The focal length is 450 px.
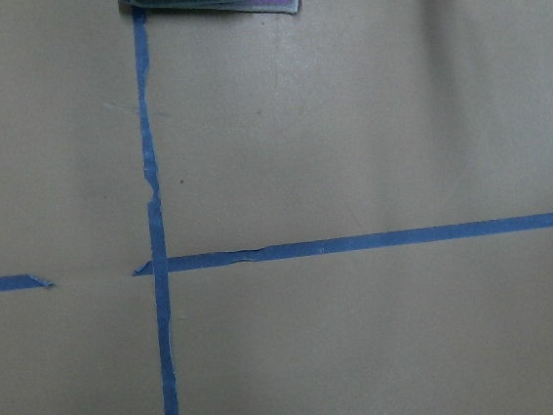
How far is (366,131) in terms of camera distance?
328 millimetres

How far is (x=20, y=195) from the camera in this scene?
318mm

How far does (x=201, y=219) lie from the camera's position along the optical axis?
1.046 feet

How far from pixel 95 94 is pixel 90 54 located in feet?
0.10

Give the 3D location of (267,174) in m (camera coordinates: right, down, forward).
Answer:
(-0.006, -0.024, 0.323)

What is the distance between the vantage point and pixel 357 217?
322mm

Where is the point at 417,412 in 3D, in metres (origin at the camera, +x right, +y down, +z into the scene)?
(0.097, 0.141, 0.308)

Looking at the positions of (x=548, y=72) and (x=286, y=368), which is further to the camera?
(x=548, y=72)

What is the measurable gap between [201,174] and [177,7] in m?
0.12

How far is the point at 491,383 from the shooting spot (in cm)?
31.1

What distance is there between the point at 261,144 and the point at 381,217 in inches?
3.96

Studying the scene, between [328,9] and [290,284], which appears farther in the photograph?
[328,9]

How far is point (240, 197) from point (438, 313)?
0.16 metres

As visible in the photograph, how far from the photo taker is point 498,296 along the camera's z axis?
0.32 metres

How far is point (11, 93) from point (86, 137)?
0.210 ft

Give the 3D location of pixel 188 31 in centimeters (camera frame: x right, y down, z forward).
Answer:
(-6.5, -12.9, 33.3)

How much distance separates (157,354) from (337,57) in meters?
0.25

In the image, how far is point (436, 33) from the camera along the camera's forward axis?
13.29 inches

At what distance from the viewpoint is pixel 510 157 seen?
1.079ft

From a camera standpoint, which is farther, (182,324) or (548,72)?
(548,72)

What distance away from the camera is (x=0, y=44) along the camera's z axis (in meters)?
0.33
